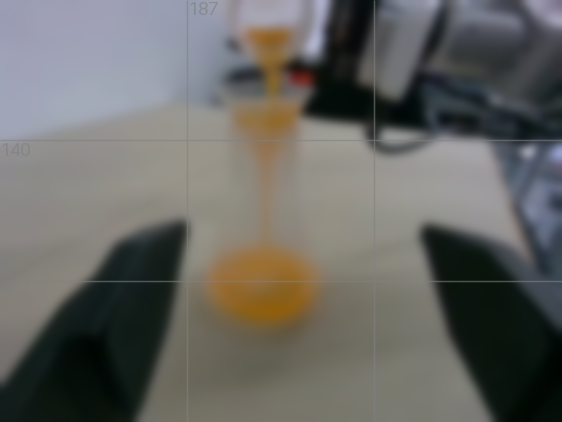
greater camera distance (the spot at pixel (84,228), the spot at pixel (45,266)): spot at pixel (84,228)
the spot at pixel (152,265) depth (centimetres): 7.4
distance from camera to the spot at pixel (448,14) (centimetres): 20.7
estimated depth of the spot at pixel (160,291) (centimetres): 7.8
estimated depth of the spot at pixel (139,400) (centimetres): 7.0
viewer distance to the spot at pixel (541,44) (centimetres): 22.4
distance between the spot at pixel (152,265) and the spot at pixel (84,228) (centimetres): 30.4
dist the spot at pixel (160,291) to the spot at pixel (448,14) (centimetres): 22.9
